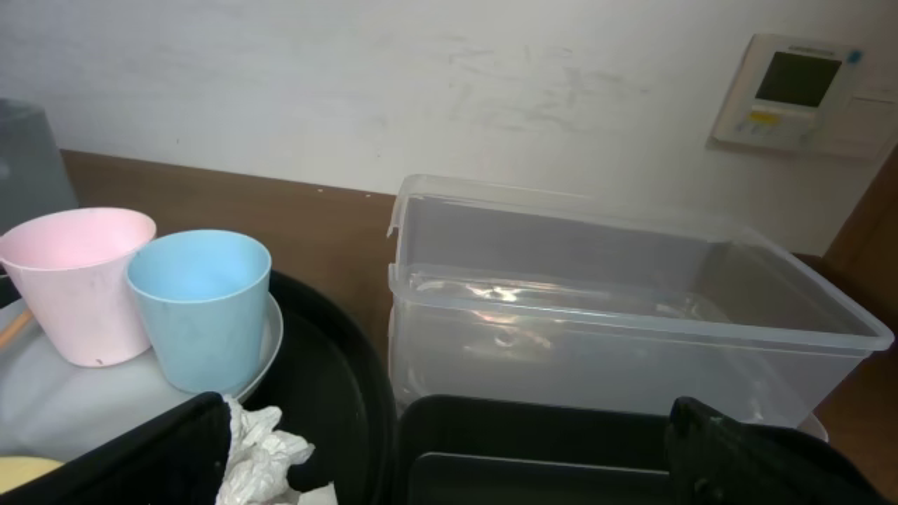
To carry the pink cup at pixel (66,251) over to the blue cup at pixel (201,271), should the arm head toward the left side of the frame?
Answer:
No
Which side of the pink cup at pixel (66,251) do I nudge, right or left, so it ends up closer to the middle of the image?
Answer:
Left
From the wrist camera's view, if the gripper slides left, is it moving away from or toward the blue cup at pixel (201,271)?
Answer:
Toward
